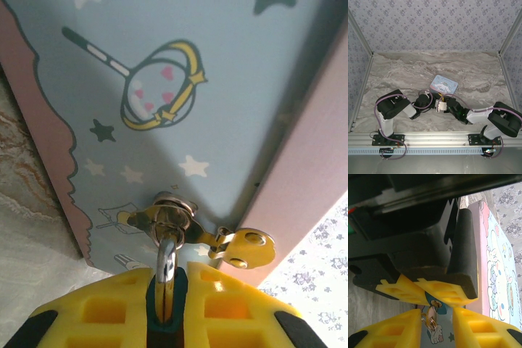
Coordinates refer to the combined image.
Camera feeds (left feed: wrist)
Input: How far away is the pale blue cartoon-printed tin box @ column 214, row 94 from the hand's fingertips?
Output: 0.064m
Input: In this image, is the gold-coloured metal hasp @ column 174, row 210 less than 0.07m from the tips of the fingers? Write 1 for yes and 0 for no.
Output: 1
